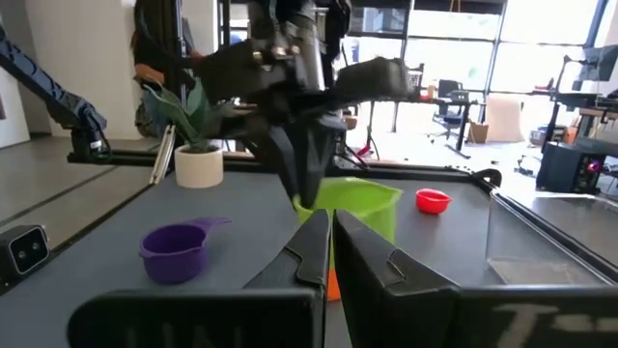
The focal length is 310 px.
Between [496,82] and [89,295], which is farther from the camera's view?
[496,82]

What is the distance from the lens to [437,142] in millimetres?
4765

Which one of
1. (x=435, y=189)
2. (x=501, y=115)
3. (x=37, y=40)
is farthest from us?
(x=501, y=115)

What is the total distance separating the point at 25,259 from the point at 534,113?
17.913 ft

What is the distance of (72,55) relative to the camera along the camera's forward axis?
380.2cm

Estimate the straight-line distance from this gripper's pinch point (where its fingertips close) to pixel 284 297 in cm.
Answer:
7.5

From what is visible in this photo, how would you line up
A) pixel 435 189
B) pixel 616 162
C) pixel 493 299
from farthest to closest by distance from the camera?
1. pixel 616 162
2. pixel 435 189
3. pixel 493 299

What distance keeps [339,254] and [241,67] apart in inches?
6.25

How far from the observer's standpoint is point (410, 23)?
13.990 ft

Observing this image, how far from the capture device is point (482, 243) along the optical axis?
478mm

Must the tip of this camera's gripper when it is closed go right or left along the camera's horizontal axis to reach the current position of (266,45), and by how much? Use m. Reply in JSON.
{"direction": "left", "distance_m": 0.037}

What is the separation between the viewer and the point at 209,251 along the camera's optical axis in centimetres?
42.3

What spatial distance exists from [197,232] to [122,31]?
4.33 m

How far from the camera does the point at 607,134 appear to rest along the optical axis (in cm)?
314.2

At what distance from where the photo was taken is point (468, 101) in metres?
4.42

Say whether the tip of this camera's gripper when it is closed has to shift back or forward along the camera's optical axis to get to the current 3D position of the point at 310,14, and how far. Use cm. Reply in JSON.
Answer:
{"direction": "forward", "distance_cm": 12.7}

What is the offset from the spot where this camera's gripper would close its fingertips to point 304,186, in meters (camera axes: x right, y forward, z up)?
(-0.014, 0.145, 0.007)

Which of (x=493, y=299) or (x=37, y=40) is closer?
(x=493, y=299)

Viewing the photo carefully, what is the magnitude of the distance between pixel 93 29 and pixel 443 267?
4690 mm

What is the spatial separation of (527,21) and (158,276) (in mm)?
5372

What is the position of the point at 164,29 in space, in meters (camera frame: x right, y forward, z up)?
(-0.328, 0.708, 0.325)

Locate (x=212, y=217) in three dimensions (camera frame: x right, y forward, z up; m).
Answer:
(-0.161, 0.525, -0.075)

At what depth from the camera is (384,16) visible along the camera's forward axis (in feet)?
13.93

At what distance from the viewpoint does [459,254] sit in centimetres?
44.3

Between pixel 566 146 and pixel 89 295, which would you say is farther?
pixel 566 146

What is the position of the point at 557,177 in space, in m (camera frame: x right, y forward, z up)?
(2.611, 3.244, -0.055)

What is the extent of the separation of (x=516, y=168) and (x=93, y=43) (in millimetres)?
5482
